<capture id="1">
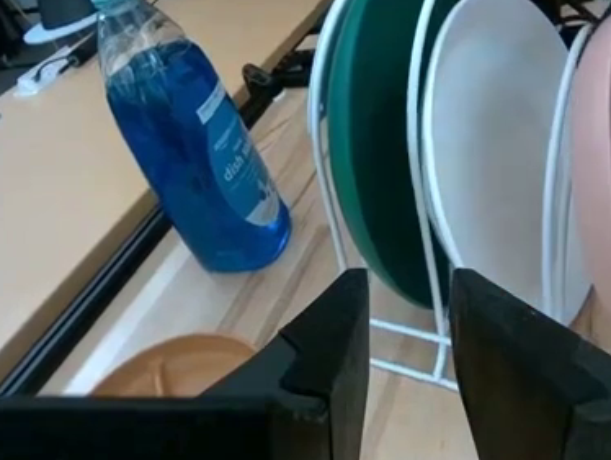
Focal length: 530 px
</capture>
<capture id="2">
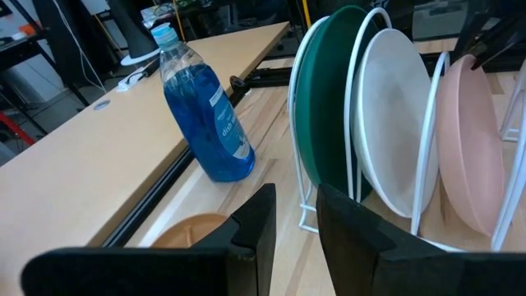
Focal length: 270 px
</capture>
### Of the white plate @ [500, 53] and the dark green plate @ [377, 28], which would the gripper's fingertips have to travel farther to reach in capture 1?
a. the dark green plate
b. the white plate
b. the white plate

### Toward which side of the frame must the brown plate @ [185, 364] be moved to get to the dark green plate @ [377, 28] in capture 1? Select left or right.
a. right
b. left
a. right

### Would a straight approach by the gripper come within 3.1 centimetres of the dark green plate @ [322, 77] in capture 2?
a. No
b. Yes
a. No

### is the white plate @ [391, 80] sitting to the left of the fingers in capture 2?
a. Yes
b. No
b. No

